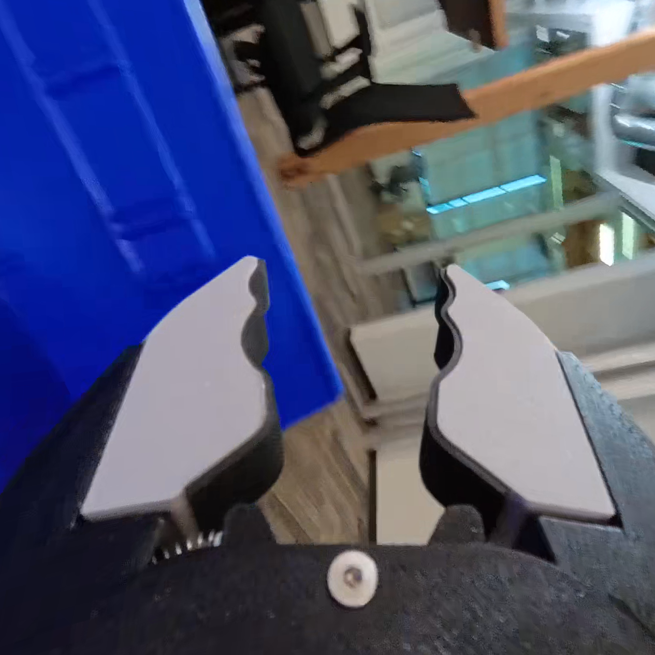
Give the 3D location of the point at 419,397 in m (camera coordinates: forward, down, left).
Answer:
(3.073, 0.510, -0.691)

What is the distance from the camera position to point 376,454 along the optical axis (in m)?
3.070

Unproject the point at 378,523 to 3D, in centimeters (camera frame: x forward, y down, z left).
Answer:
(267.1, 120.5, -33.2)

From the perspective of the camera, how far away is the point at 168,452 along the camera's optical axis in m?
0.073

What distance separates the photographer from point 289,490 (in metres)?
1.849

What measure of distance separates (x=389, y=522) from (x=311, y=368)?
278.0 centimetres

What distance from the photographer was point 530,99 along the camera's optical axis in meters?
2.123

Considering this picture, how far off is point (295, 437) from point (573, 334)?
2.075m

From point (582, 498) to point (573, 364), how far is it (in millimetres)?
31

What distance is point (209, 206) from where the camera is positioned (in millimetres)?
137

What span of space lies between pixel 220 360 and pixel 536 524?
6.4cm

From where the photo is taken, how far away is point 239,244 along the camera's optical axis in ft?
0.465

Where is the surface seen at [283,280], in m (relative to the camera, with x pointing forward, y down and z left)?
(0.146, -0.017, 0.015)

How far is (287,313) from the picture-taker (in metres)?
0.150

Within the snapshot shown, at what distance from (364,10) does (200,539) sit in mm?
1426

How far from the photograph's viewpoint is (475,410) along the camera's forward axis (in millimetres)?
76

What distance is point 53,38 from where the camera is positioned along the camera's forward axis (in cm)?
11.9
